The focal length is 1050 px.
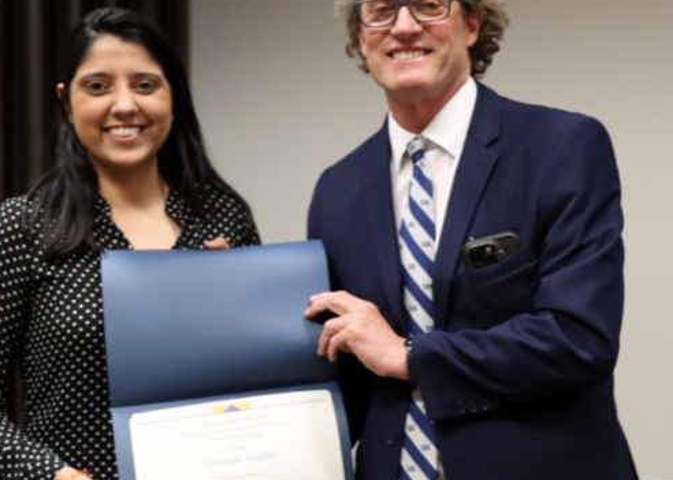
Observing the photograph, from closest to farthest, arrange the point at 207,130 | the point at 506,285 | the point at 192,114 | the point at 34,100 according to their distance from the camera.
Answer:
1. the point at 506,285
2. the point at 192,114
3. the point at 34,100
4. the point at 207,130

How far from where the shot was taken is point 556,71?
3.49 m

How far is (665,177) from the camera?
11.1 ft

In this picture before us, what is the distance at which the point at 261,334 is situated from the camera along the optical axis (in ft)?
5.35

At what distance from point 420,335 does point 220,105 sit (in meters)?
2.52

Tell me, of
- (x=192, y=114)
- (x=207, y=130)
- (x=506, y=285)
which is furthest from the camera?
(x=207, y=130)

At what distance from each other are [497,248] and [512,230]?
39 mm

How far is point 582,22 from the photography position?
3.46 meters

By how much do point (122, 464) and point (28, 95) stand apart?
1.82m

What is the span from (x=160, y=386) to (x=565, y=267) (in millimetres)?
629

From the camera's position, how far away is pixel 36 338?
1690 mm

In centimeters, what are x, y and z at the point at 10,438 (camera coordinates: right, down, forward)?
(-51, 31, 162)

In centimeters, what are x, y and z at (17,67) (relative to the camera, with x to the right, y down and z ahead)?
(-95, -51, 307)

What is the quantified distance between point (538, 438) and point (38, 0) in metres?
2.19

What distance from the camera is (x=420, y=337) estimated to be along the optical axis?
1.53 metres

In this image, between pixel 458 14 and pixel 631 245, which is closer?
pixel 458 14

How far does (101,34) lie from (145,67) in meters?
0.09

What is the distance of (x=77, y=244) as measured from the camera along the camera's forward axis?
1692 millimetres

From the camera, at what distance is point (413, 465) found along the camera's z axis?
159 cm

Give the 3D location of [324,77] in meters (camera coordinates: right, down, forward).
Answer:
(-0.04, -0.59, 3.77)

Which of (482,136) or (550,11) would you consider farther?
(550,11)

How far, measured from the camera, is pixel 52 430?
1663mm

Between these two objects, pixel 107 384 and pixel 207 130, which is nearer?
pixel 107 384
